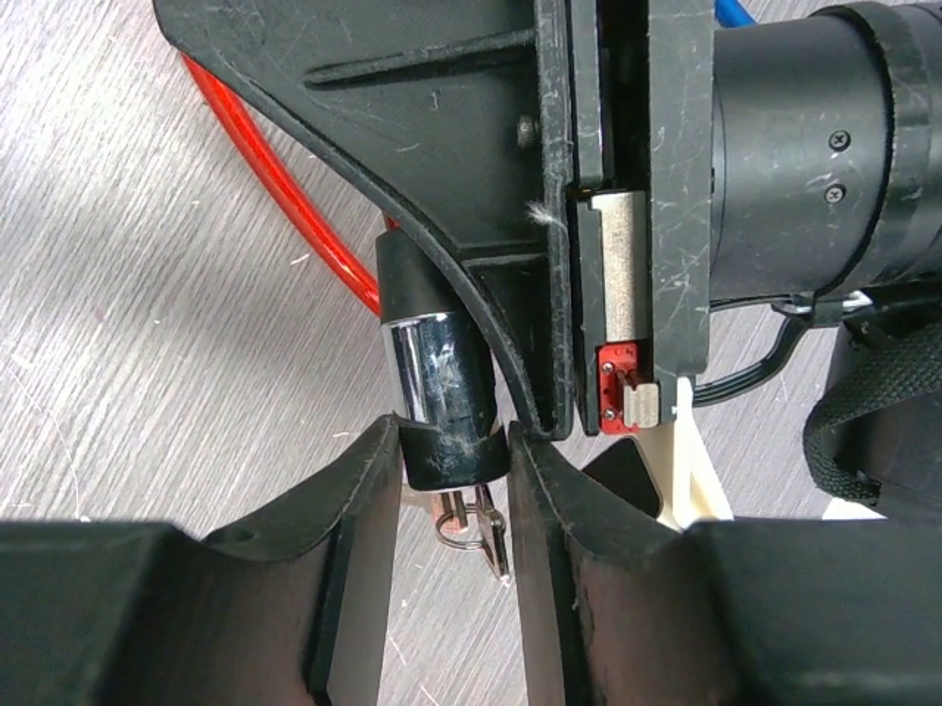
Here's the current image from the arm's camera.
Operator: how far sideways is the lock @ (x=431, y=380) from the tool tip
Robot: 0.2 inches left, roughly.
